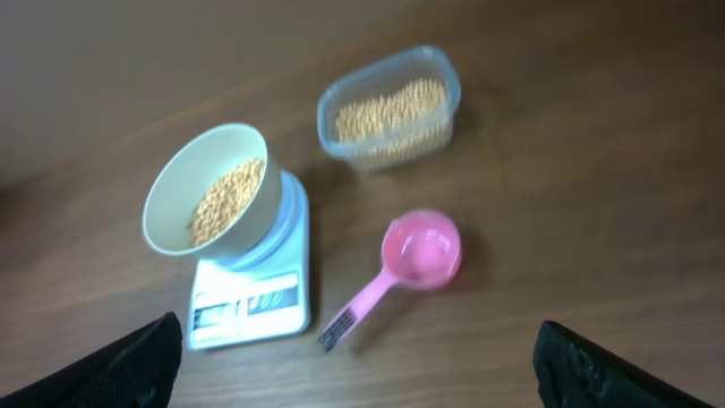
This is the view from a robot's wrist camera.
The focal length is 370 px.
distance left right from fingers to the scale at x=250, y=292 (centimeters)? 12.1 centimeters left
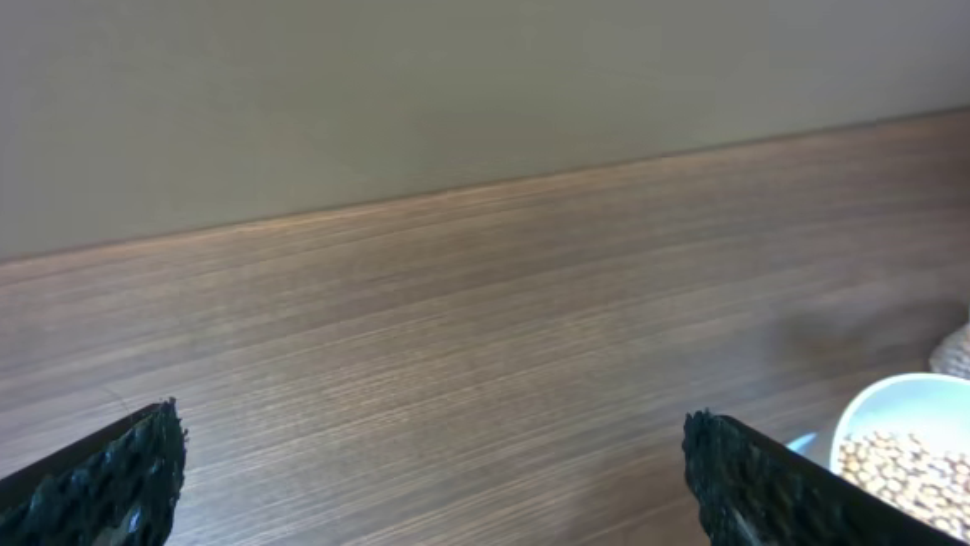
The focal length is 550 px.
distance left right from fingers to the white bowl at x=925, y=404 (centimeters)? 27.0 centimeters right
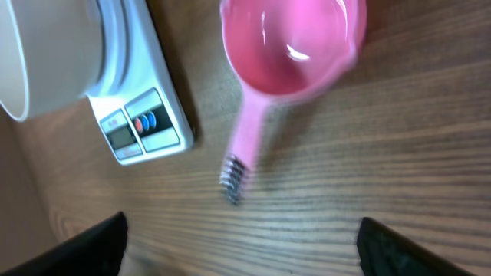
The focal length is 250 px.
distance left right from fingers to the pink spoon (centimeters)? 2.9 centimeters right
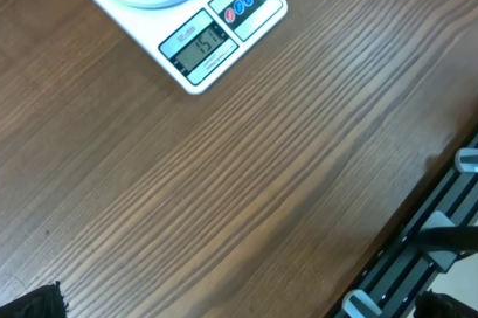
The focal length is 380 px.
distance left right from fingers to the scale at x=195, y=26 (centimeters)? 5.6 centimeters left
